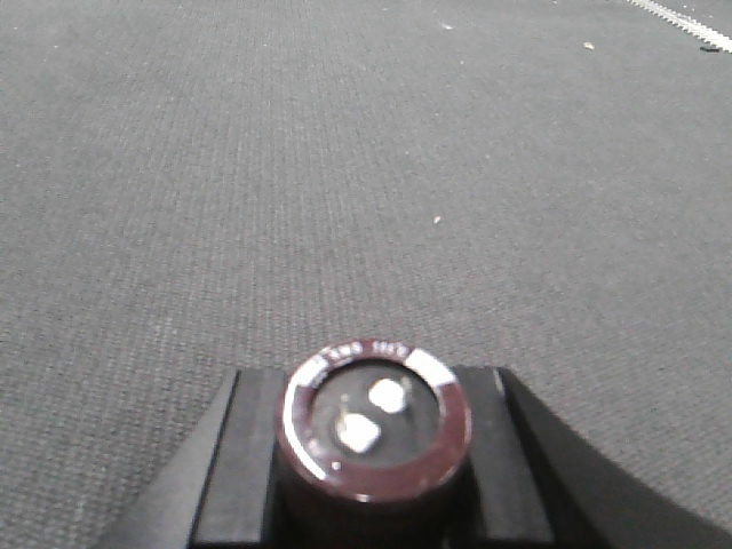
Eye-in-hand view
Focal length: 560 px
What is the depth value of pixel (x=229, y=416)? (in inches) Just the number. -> 3.6
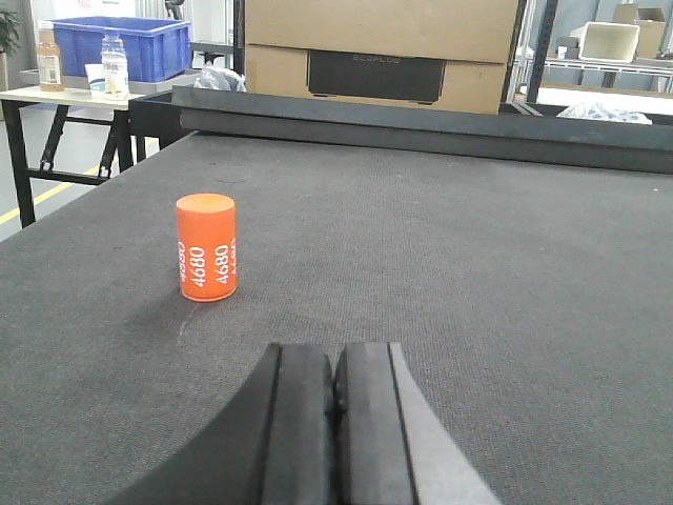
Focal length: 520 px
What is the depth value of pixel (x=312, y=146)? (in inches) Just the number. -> 36.6
